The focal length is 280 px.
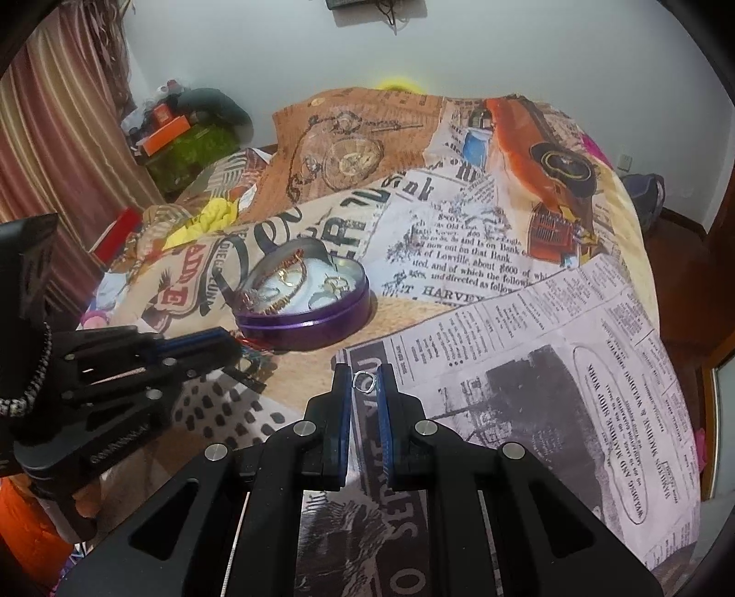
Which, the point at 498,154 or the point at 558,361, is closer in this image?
the point at 558,361

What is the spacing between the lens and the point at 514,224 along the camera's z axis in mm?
238

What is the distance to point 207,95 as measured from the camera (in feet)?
3.535

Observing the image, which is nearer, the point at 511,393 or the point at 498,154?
the point at 511,393

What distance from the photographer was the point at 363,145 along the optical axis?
50.6 centimetres

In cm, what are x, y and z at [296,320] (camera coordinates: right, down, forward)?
(-4.1, 1.1, 18.5)

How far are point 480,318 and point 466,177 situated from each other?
0.791 feet

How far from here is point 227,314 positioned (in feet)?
0.847

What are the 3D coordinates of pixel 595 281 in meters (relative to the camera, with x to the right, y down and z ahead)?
(0.206, -0.019, 0.181)

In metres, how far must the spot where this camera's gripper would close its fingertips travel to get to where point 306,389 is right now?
0.066

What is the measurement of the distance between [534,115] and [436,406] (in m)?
0.660

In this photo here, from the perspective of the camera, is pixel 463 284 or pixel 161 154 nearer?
pixel 463 284

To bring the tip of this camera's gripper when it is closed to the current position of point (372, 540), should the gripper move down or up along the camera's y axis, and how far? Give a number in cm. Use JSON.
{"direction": "down", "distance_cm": 7.3}

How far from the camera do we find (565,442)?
11.4cm

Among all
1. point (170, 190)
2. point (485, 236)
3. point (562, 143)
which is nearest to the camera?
point (485, 236)

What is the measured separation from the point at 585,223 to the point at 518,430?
40.5 cm

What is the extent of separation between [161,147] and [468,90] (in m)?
1.565

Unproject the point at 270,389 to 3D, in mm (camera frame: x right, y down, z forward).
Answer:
(-60, 59, 181)

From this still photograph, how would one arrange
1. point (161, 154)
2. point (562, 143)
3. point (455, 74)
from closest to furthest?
point (562, 143) < point (455, 74) < point (161, 154)

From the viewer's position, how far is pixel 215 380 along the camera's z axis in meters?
0.187

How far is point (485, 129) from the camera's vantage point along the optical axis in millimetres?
505

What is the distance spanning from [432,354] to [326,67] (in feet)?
4.860

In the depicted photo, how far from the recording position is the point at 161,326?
26.2 centimetres

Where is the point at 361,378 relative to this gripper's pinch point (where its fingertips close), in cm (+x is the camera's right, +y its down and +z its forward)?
(0.1, 1.2, 4.9)

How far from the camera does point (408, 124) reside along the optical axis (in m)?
0.479

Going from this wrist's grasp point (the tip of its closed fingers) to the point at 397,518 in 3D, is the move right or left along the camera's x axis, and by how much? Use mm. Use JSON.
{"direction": "right", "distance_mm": 18}

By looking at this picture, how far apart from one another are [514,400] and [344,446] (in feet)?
0.392
